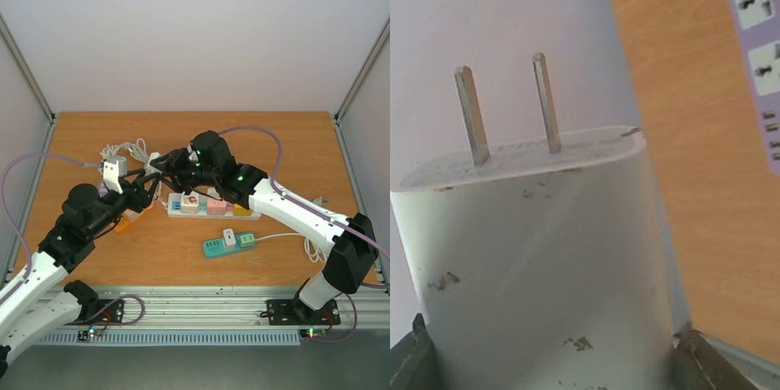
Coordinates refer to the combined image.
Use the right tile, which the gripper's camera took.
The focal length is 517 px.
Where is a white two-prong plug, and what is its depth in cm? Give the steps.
Pixel: (537, 275)
Edges: (408, 262), (656, 215)
Apparent size = √((656 - 408)² + (262 - 215)²) = 252 px
Physical size ≈ 4.1 cm
Depth = focal length · physical size / apparent size = 517 · 4.1 / 252 = 8.4 cm
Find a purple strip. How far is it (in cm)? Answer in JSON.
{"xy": [772, 64], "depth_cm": 35.5}
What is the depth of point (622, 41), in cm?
59.6
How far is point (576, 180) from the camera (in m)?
0.078
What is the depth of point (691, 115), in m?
0.510
